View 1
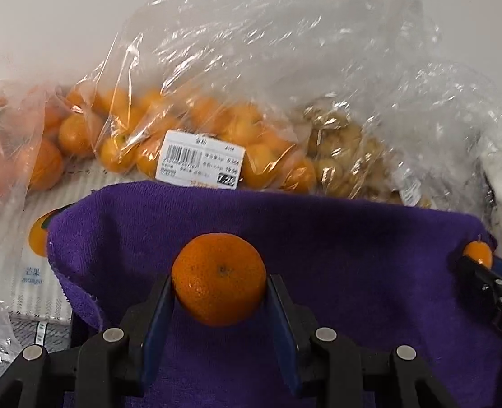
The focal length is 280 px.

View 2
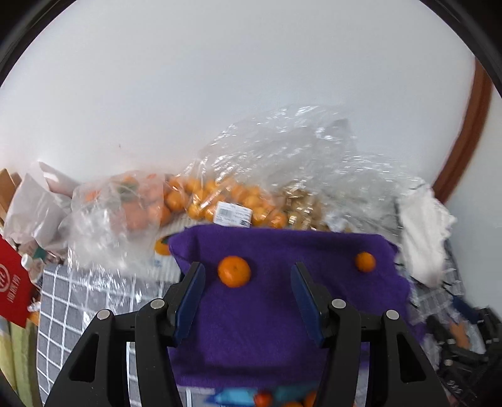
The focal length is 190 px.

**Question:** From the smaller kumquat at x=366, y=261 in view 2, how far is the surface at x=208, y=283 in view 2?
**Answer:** Around 9.5 inches.

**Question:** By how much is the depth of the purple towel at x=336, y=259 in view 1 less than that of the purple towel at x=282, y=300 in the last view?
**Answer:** 2.3 inches.

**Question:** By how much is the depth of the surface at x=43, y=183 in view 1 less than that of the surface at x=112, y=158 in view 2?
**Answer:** 6.3 inches.

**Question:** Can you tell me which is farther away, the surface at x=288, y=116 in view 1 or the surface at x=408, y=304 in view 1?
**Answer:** The surface at x=288, y=116 in view 1.

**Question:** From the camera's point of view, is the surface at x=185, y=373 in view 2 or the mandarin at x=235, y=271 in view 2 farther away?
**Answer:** The mandarin at x=235, y=271 in view 2.

